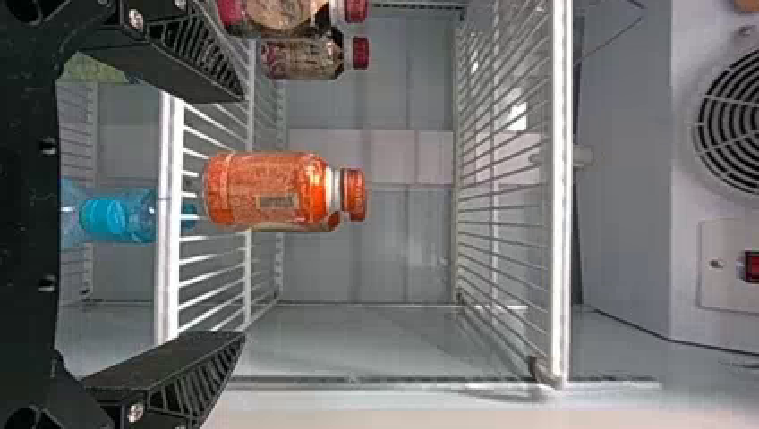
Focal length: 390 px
At its longest, the bottle at pixel (272, 192) measures roughly 12.9 cm.
The bottle at pixel (272, 192) is approximately 6.7 cm in width.
The straight-line distance between the orange cap at pixel (355, 181) and the bottle at pixel (272, 192) is 6.9 cm.
The bottle at pixel (272, 192) sits 31.1 cm from the camera.
